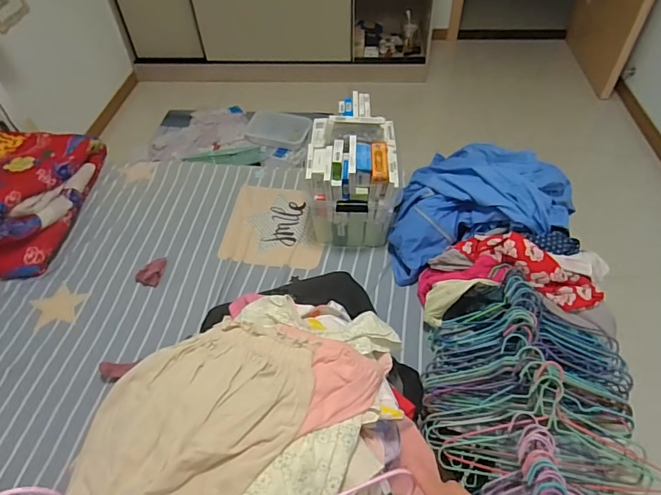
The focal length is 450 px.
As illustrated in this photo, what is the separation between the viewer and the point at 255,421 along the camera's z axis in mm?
639

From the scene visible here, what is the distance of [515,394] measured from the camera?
1.018m

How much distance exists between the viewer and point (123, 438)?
666 millimetres

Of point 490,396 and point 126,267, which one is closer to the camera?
point 490,396

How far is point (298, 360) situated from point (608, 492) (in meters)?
0.730

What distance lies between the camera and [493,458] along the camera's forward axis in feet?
3.251

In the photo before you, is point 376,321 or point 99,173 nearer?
point 376,321

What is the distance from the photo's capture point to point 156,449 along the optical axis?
2.089ft

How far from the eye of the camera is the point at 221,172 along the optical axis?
1.683 m

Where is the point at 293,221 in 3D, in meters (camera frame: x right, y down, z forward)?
(-0.126, -0.088, 1.525)

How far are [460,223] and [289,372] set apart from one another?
2.600 feet

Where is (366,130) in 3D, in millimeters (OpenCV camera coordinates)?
(103, -338, 1303)

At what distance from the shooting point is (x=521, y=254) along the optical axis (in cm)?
116.6

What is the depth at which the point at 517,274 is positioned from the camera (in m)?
1.177

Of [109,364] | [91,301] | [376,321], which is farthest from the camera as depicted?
[91,301]

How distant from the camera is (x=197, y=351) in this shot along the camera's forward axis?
29.49 inches

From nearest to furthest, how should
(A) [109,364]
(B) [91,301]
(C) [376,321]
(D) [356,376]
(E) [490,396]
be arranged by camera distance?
(D) [356,376]
(C) [376,321]
(E) [490,396]
(A) [109,364]
(B) [91,301]

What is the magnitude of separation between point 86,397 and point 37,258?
1.583 ft

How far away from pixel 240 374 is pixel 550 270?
0.844 metres

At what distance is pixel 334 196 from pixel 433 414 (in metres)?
0.617

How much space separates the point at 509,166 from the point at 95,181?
1.463m

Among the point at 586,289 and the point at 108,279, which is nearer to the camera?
the point at 586,289

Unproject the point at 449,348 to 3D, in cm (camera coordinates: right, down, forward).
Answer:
(30.4, 25.8, 116.2)
